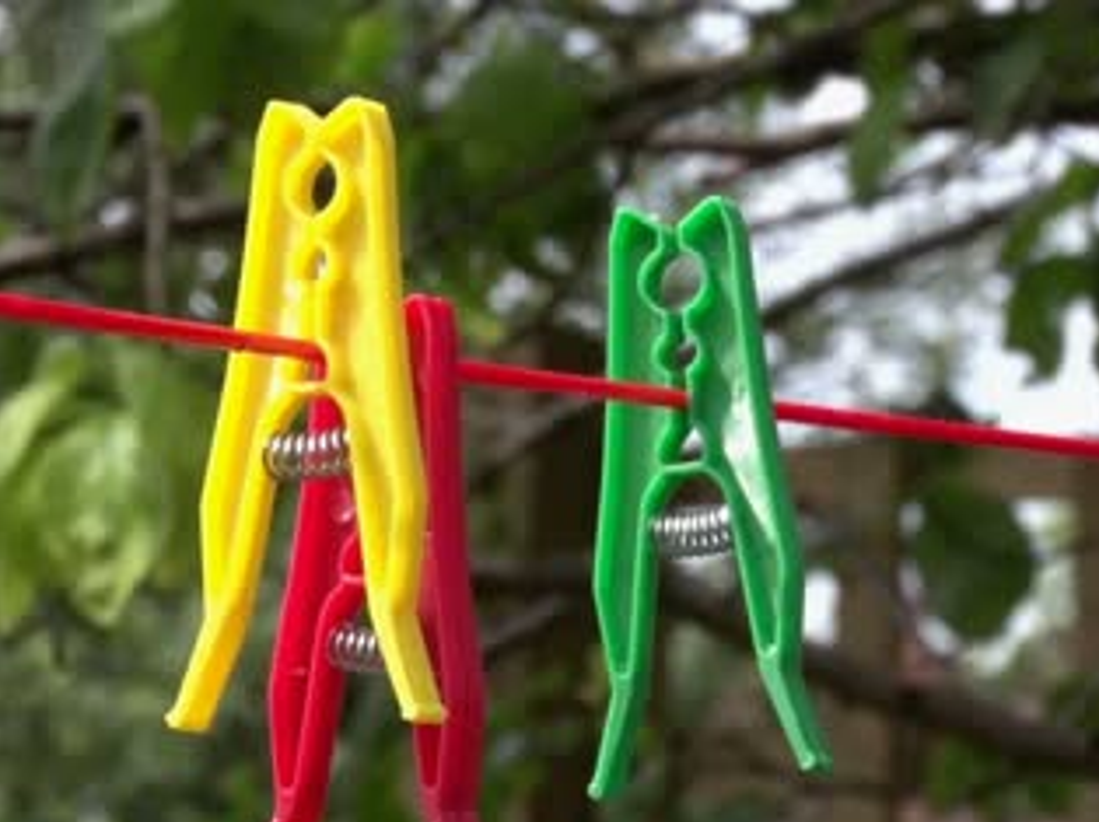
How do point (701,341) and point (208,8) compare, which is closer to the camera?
point (701,341)
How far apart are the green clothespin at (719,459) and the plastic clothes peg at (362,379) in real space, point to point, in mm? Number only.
48
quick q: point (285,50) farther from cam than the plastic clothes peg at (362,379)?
Yep.
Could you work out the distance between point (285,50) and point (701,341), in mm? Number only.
273
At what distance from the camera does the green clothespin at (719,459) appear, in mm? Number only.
549
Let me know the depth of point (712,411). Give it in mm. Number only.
553
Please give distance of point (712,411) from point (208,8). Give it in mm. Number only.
277
